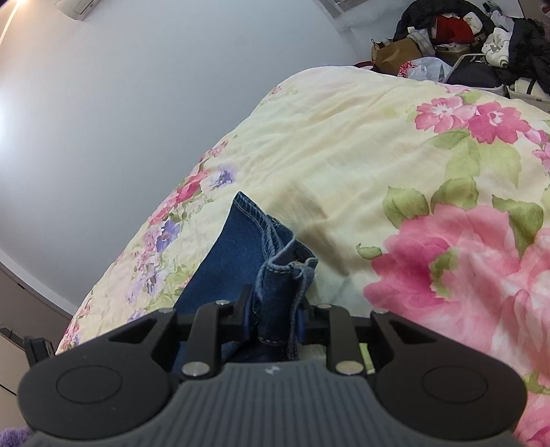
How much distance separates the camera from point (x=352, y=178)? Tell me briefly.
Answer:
Close to 0.27 m.
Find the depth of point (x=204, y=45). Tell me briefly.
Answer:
Around 1.38 m.
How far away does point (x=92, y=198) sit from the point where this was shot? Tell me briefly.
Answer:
About 1.78 m.
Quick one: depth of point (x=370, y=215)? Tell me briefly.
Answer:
That's 0.23 m.
